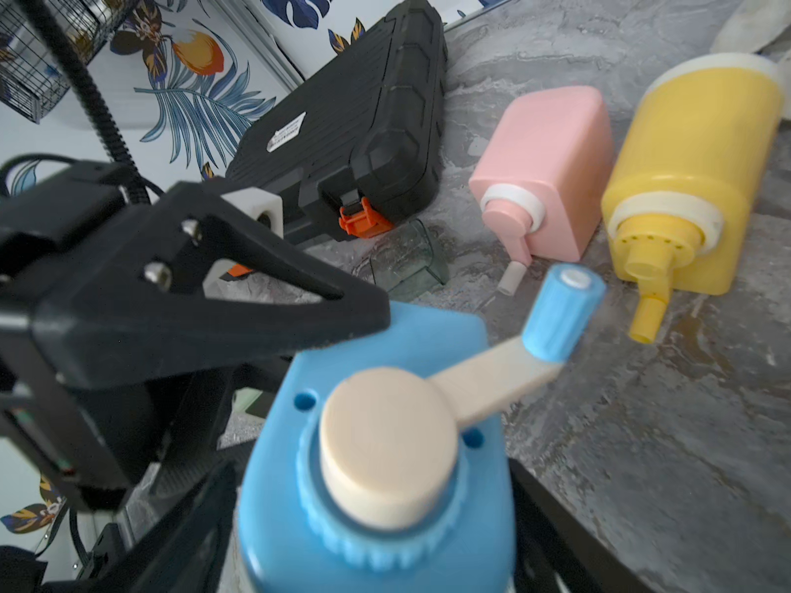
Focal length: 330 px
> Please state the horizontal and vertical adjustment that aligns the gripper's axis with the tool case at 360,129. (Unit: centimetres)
left 1.0 centimetres, then up 7.4 centimetres
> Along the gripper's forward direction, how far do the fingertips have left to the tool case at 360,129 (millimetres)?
288 millimetres
